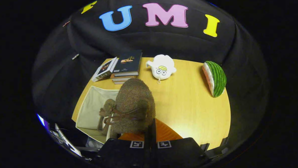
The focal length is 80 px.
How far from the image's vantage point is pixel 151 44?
2.218 feet

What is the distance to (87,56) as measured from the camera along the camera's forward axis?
2.631ft

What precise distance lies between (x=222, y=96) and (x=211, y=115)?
188 mm

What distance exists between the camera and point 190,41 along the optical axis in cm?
57.5

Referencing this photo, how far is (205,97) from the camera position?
0.411 metres

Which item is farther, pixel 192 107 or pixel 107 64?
pixel 107 64

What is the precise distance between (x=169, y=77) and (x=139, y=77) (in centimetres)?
20.9

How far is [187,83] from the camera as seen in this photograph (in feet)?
1.632

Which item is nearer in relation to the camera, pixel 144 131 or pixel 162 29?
pixel 144 131

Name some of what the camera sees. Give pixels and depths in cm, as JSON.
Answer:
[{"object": "fuzzy brown shoe", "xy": [134, 103], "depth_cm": 12.6}, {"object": "watermelon-slice plush", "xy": [215, 78], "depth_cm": 35.9}, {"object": "open white storage box", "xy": [89, 107], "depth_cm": 33.3}, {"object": "wooden table", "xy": [189, 105], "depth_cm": 39.8}, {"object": "white plush toy", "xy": [162, 66], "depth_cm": 48.3}]

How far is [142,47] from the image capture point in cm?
71.6

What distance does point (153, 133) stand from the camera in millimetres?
86

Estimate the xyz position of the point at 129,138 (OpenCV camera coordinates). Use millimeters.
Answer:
(-25, 77, 78)

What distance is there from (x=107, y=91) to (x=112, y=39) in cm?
64.8

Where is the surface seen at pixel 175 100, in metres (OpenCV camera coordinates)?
(0.146, 0.105, 0.435)

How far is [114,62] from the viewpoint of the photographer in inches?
22.23

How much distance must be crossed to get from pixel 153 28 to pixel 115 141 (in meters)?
0.766

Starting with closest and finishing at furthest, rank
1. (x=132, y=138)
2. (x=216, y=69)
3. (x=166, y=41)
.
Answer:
(x=132, y=138), (x=216, y=69), (x=166, y=41)
